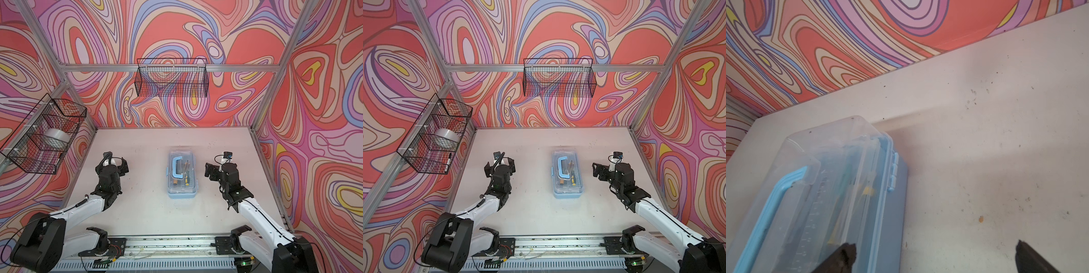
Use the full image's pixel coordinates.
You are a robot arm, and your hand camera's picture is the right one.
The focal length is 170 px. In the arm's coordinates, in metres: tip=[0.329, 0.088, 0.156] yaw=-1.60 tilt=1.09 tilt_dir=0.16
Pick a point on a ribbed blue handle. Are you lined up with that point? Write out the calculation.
Ribbed blue handle: pixel (760, 226)
Going straight down, the gripper lands at: (969, 264)
Error right in the image ≈ -0.201 m
Error up in the image ≈ 0.032 m
Image right, in the arm's axes = (cos(yaw), sin(yaw)) = (cos(-1.60), sin(-1.60)) = (-0.029, -1.000)
Image up, in the arm's axes = (-sin(yaw), cos(yaw)) = (1.000, -0.029)
Move = error right × image right + error up × image up = -0.201 × (-0.029, -1.000) + 0.032 × (1.000, -0.029) = (0.038, 0.200) m
New position = tip + move = (0.329, 0.088) + (0.038, 0.200) = (0.367, 0.288) m
Length of the move = √(0.038² + 0.200²) = 0.204 m
Lined up (within 0.02 m)? 0.204 ≥ 0.02, so no
